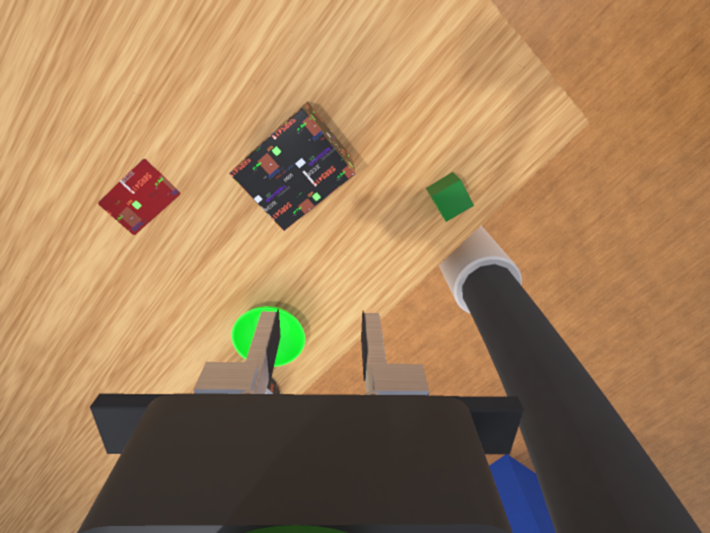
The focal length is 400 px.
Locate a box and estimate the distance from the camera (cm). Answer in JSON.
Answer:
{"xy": [295, 168], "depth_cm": 39.5}

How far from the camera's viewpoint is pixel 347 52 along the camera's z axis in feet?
1.37

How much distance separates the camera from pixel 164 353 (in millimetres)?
582

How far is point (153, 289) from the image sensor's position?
0.53 metres

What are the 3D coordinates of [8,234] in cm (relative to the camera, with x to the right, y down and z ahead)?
(-42.3, -3.9, 49.2)

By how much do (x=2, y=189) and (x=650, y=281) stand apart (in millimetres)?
1814

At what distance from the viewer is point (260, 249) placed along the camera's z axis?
20.22 inches

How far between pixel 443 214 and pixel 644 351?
163.9cm

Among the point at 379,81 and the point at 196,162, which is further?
the point at 196,162

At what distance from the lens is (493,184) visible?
1.596ft

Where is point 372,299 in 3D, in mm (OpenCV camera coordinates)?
(24, 45, 554)

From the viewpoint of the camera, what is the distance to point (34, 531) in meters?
0.76

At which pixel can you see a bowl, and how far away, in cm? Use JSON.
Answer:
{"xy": [288, 339], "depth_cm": 57.0}

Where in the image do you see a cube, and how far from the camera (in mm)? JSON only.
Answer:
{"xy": [450, 196], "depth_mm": 454}

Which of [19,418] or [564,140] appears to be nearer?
[564,140]

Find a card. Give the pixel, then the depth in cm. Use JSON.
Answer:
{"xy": [139, 196], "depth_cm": 47.7}

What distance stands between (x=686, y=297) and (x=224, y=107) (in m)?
1.79

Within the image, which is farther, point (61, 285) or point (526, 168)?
point (61, 285)

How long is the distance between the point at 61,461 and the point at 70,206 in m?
0.47

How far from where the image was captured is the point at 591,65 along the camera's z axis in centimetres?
114.9

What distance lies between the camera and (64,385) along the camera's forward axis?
60.1cm
